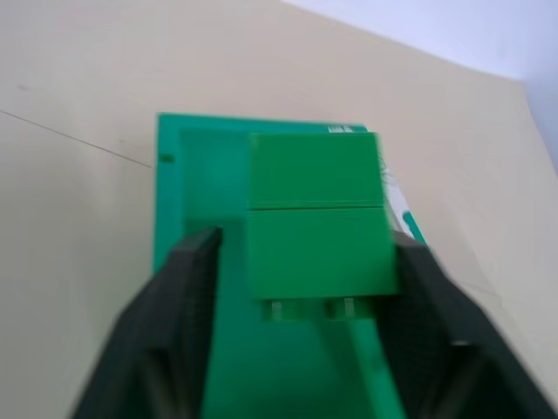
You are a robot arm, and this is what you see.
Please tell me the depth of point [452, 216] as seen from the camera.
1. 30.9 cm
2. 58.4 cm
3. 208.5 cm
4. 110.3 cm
1.
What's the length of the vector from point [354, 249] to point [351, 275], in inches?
0.2 in.
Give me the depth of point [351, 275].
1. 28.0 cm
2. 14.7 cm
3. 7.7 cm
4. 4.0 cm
3.
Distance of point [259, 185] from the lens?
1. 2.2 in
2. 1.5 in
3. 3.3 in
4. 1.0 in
3.
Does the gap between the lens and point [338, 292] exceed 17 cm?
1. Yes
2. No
2.
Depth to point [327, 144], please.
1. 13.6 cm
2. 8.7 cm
2.
